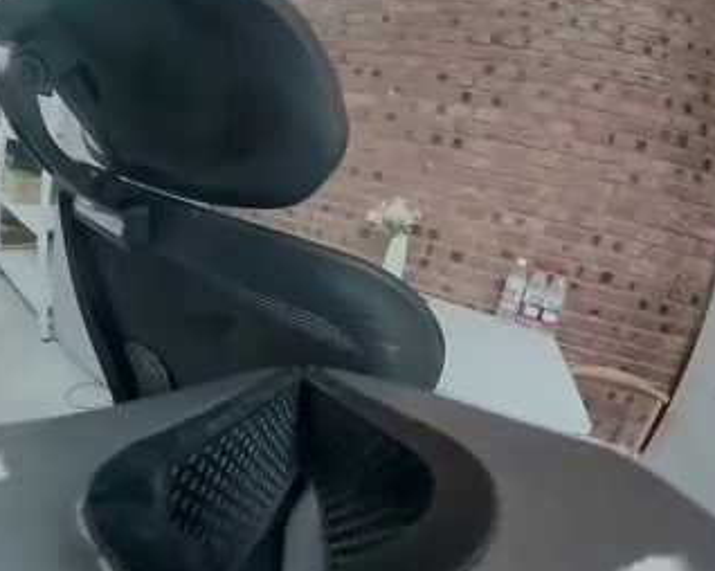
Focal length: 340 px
Q: Camera-to-point at <403, 136> range (millimetres)?
A: The depth is 1239 millimeters.
Q: Camera-to-point at <599, 306> range (millimetres)?
A: The depth is 1154 millimeters.
Q: Camera-to-point at <551, 390> range (millimetres)?
A: The depth is 818 millimeters.
Q: Camera-to-point at <7, 151> range (millimetres)?
A: The depth is 1436 millimeters.
Q: Camera-to-point at <405, 59> range (millimetres)?
A: The depth is 1159 millimeters.
Q: Camera-to-point at <347, 228> range (millimetres)?
A: The depth is 1402 millimeters.
